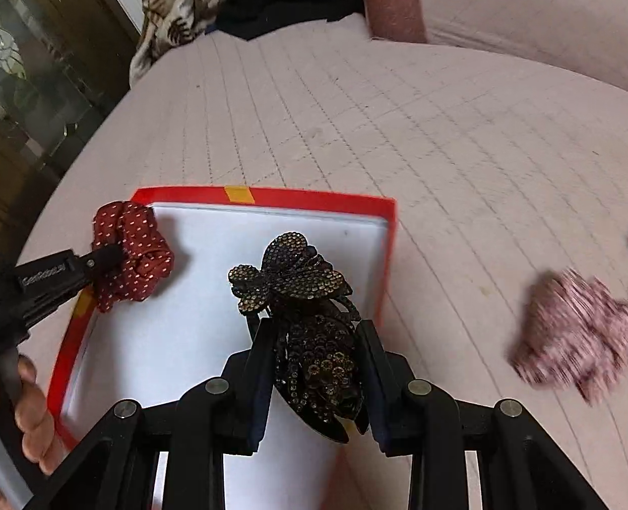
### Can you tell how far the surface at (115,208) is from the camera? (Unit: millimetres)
about 217 millimetres

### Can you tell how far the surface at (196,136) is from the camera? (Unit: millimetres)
about 351 millimetres

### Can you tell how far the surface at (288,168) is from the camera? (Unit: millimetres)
about 278 millimetres

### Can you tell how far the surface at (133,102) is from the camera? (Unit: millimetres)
about 508 millimetres

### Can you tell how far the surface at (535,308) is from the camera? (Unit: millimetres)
about 153 millimetres

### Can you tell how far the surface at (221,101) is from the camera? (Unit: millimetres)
about 376 millimetres

